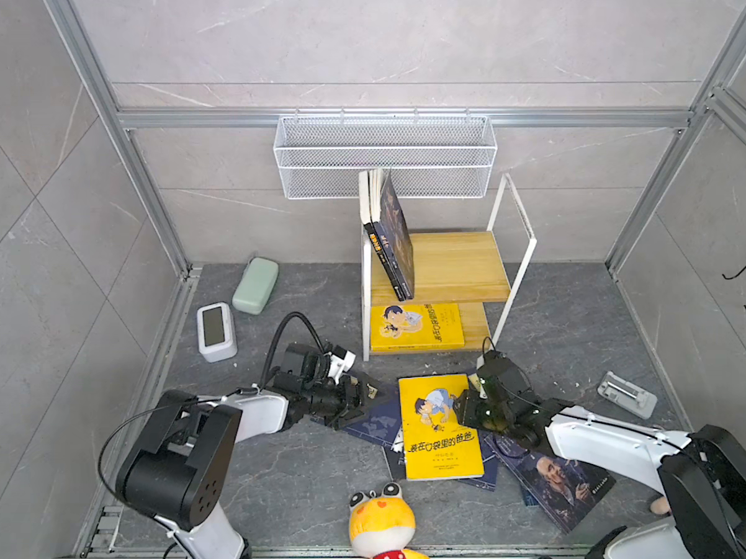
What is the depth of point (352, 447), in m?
0.909
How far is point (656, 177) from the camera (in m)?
1.049
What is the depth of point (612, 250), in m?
1.240
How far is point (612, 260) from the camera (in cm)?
125.4
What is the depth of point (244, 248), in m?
1.233
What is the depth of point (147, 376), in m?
1.073
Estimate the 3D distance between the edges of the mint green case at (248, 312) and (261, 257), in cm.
18.0
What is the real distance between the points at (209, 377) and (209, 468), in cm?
58.3
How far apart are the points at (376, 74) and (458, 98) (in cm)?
17.6
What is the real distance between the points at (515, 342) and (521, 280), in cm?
27.5
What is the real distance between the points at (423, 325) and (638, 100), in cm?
64.8
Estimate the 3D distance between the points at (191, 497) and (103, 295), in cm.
63.6
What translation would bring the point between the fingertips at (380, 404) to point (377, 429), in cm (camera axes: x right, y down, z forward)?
-0.6, 5.3, 1.5
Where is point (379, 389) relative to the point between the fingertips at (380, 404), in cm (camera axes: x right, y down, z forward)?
-0.1, -3.9, -4.3
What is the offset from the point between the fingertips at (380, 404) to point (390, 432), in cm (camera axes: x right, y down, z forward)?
2.0, 5.6, 0.2
